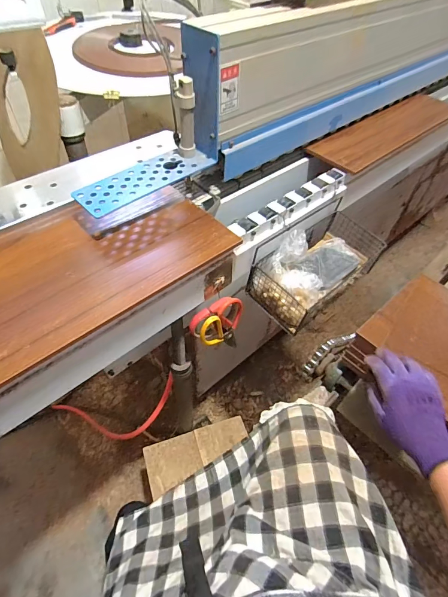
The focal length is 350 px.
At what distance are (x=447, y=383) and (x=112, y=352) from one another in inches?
20.44

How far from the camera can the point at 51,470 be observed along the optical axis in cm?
118.5

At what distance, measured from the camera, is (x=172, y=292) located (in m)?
0.53

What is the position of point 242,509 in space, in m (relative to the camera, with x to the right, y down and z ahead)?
(0.029, 0.331, 0.542)

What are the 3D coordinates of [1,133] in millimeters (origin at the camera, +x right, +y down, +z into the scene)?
(-779, -580, 1215)

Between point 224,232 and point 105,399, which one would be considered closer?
point 224,232

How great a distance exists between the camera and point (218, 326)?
2.144 ft

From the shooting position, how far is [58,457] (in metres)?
1.22

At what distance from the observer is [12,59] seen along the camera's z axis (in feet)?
3.28

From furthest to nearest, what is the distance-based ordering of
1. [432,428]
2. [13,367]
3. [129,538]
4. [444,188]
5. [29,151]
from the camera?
[444,188] > [29,151] > [129,538] > [432,428] > [13,367]

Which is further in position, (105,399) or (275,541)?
(105,399)

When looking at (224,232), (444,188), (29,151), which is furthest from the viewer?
(444,188)

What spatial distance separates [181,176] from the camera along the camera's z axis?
566mm

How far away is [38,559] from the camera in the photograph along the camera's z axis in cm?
101.2

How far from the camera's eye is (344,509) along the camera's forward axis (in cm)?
48.4

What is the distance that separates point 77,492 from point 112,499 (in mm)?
121

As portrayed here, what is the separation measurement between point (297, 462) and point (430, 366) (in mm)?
265

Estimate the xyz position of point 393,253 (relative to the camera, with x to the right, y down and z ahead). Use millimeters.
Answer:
(990, -260, 2024)

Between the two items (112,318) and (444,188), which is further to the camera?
(444,188)

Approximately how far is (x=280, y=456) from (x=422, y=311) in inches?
14.51

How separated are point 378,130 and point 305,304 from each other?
497 mm

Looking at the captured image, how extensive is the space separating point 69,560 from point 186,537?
67.2cm

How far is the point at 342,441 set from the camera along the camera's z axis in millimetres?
571
